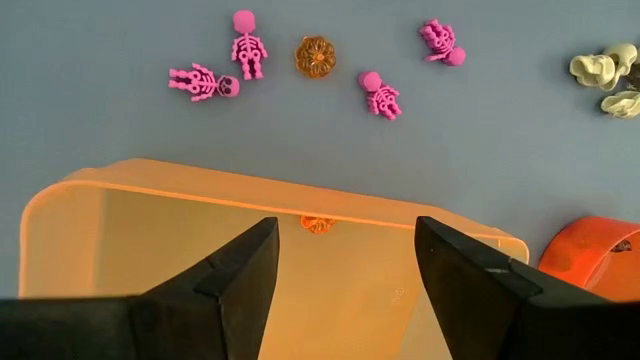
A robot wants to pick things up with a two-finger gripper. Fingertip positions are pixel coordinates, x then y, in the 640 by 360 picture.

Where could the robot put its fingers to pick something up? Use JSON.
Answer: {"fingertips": [[348, 72], [400, 120]]}

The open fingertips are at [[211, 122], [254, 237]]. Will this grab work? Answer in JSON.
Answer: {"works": true}

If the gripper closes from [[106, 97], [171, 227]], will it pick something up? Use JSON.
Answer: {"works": true}

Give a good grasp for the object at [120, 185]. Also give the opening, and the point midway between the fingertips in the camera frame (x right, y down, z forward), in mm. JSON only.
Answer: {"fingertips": [[181, 138], [212, 215]], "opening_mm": 40, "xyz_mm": [-57, 0, 153]}

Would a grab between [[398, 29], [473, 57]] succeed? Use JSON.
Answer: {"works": true}

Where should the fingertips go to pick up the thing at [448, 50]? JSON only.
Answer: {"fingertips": [[430, 79], [445, 8]]}

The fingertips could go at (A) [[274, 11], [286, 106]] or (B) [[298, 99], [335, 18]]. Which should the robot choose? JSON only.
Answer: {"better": "B", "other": "misses"}

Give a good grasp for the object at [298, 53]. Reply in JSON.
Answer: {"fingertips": [[305, 17], [322, 95]]}

